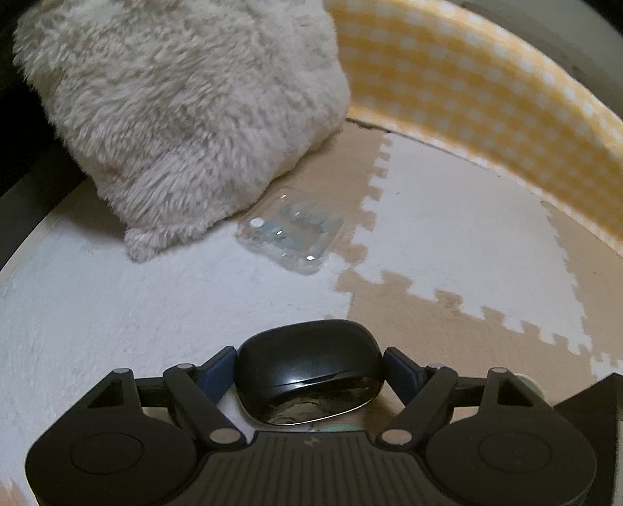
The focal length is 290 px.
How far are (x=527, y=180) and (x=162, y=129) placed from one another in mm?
501

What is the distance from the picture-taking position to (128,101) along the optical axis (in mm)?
124

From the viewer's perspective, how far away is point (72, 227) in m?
0.21

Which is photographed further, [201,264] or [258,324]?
[201,264]

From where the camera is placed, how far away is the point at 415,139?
0.39 metres

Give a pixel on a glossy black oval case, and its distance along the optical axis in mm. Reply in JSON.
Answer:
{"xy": [308, 370], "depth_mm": 128}

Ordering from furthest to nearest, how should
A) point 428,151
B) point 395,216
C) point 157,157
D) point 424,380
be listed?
point 428,151
point 395,216
point 157,157
point 424,380

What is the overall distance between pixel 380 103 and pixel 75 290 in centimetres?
44.4

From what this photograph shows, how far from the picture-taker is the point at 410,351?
7.20 inches

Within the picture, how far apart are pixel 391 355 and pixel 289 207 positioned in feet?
0.54

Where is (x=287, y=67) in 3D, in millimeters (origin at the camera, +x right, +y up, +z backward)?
(-18, 175, -188)

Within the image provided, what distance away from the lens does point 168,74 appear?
0.13 m

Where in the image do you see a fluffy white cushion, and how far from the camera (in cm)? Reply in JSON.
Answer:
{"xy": [183, 113], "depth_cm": 15.2}

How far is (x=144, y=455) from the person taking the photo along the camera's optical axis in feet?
0.16

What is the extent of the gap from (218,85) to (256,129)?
0.05 meters

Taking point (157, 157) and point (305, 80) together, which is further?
point (305, 80)

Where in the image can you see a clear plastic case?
[290,232]

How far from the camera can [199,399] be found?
78 mm

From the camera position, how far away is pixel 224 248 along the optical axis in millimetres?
216

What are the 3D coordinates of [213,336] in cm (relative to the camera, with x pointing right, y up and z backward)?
(-6.1, -3.3, -17.4)
